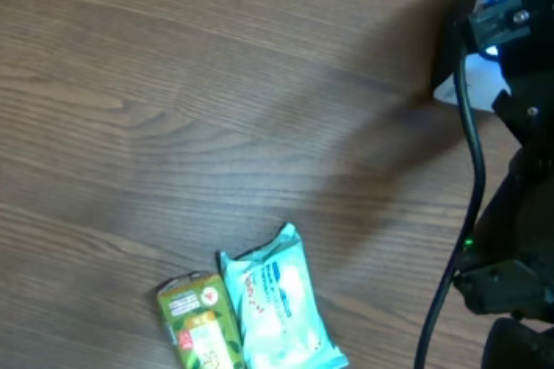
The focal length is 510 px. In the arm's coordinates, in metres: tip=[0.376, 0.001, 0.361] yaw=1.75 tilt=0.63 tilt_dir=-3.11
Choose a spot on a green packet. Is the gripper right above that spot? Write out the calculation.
Green packet: pixel (193, 297)
Spot straight below the gripper: (161, 273)
Error right in the picture ≈ 0.025 m
Error up in the picture ≈ -0.018 m
Picture right, in the arm's axes = (cos(yaw), sin(yaw)) = (cos(1.75), sin(1.75)) = (-0.178, 0.984)
Picture up, in the arm's axes = (-sin(yaw), cos(yaw)) = (-0.984, -0.178)
Move = error right × picture right + error up × picture up = 0.025 × (-0.178, 0.984) + (-0.018) × (-0.984, -0.178) = (0.013, 0.028) m
Goal = tip + move = (0.376, 0.001) + (0.013, 0.028) = (0.389, 0.029) m
Length of the move = √(0.013² + 0.028²) = 0.031 m
Lined up (within 0.02 m)? 0.031 ≥ 0.02, so no
